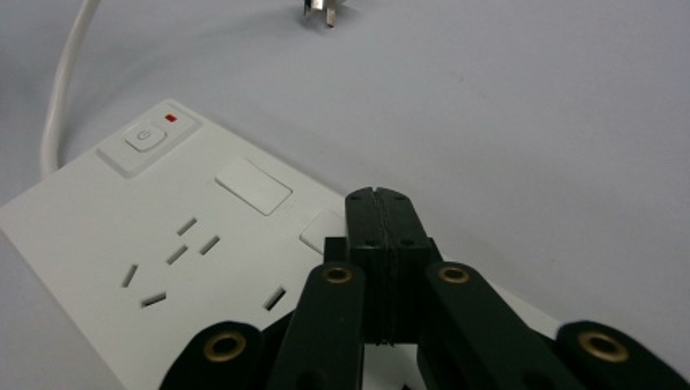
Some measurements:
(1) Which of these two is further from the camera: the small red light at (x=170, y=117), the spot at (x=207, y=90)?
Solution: I think the spot at (x=207, y=90).
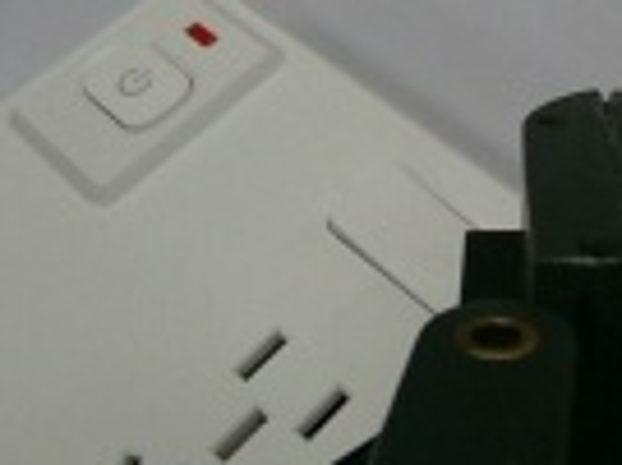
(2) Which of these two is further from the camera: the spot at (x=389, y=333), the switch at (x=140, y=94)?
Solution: I think the switch at (x=140, y=94).
